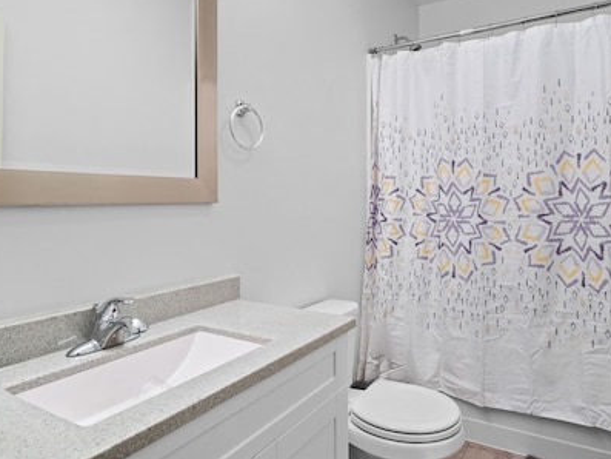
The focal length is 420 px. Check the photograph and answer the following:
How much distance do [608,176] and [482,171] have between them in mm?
536

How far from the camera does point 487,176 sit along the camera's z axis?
74.1 inches

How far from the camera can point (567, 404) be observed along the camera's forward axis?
1760mm

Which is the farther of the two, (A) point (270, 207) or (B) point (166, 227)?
(A) point (270, 207)

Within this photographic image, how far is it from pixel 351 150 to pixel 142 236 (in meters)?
1.22

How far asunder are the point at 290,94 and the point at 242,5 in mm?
369

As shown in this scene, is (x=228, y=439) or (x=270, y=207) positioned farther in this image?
(x=270, y=207)

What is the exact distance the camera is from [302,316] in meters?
1.24

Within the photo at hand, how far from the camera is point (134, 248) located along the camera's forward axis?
4.08 ft

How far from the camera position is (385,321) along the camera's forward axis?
7.31ft

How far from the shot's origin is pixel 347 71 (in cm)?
211

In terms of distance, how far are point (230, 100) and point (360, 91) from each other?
100 centimetres

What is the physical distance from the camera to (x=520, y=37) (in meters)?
1.77

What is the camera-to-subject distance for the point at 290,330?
3.69 ft

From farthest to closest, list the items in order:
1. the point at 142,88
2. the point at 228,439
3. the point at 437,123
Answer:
1. the point at 437,123
2. the point at 142,88
3. the point at 228,439

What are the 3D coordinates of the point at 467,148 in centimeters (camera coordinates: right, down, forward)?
(81, -40, 194)

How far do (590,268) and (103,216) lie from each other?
182 centimetres

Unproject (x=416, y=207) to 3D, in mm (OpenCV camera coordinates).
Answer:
(588, -118, 2100)

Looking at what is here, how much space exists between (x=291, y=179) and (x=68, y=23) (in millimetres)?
888

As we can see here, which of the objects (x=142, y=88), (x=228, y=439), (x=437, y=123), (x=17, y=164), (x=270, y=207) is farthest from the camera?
(x=437, y=123)

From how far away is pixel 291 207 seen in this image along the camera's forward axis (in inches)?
69.6

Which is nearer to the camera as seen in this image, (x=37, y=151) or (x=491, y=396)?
(x=37, y=151)

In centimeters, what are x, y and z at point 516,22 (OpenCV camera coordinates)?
(98, -96, 175)
